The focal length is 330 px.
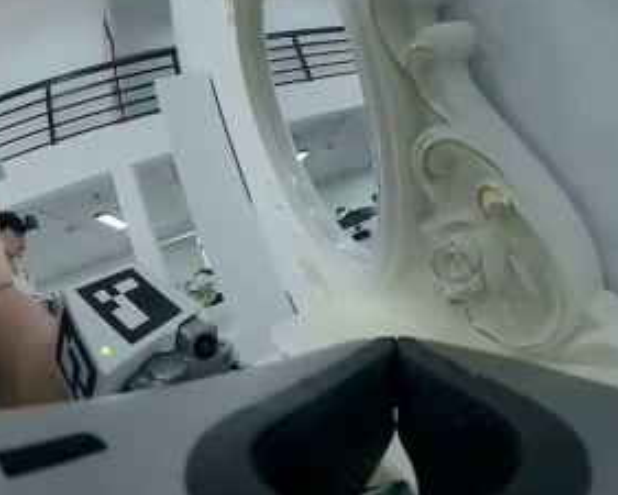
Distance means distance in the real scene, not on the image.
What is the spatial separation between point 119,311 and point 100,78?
4340 mm

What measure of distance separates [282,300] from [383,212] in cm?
116.8

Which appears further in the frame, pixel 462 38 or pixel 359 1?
pixel 359 1

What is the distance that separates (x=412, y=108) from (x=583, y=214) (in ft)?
0.49

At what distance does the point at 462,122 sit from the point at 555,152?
0.07 metres

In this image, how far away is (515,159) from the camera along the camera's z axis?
0.581ft

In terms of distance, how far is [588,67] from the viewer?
12.4cm

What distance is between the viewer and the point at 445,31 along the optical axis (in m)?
0.18

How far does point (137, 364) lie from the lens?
7.51 inches

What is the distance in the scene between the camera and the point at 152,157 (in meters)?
3.38

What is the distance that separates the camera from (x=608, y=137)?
0.13 m

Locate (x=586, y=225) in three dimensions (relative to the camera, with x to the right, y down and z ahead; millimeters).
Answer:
(175, -7, 166)

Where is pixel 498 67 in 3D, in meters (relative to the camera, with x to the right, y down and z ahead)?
(0.126, -0.122, 0.179)

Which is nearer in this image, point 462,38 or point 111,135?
point 462,38

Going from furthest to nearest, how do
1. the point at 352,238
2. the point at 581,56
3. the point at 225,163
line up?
the point at 225,163
the point at 352,238
the point at 581,56

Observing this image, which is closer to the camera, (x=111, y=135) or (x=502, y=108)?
(x=502, y=108)

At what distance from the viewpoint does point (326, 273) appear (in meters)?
0.65

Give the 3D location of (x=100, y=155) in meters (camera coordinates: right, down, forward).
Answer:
(-2.204, -0.856, 3.262)

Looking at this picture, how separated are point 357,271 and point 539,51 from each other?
1.312ft

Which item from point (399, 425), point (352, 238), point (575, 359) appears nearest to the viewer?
point (399, 425)

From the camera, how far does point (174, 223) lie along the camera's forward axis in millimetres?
4107

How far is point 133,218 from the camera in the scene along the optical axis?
333.1cm

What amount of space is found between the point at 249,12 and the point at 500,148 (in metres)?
0.62
